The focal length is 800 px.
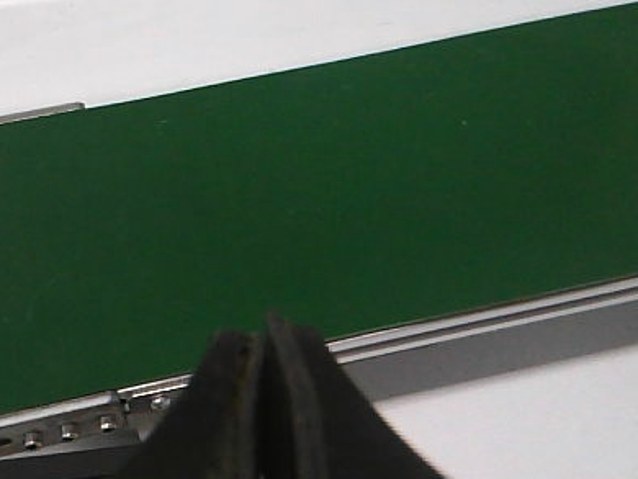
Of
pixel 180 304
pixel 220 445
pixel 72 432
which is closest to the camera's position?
pixel 220 445

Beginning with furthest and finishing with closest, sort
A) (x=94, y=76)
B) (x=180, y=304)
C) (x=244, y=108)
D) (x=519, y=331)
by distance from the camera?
(x=94, y=76) > (x=244, y=108) > (x=519, y=331) > (x=180, y=304)

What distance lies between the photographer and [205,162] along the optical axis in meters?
0.36

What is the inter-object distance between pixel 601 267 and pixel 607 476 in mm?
94

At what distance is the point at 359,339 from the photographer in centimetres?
32.2

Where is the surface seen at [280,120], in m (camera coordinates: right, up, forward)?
(-0.018, 0.057, 0.379)

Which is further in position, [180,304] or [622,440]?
[622,440]

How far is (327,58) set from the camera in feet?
1.64

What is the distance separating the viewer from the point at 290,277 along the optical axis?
1.094 ft

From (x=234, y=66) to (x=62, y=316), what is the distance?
227 millimetres

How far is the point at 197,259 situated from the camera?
0.34 metres

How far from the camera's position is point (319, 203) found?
1.160 feet

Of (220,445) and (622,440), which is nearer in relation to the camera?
(220,445)

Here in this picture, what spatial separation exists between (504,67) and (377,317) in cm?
15.3

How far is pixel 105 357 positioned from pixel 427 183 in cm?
15.7

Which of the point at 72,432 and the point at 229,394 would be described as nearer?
the point at 229,394

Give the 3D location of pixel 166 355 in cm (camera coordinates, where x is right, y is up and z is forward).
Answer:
(-6.0, -4.5, 31.3)

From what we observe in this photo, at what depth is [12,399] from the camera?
0.30m

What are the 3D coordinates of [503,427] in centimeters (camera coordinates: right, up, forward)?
(8.2, -8.4, 37.4)

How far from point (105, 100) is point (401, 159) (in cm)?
20.5

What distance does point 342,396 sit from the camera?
96mm

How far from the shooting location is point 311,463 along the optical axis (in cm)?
8.2

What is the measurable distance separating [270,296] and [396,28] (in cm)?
25.3
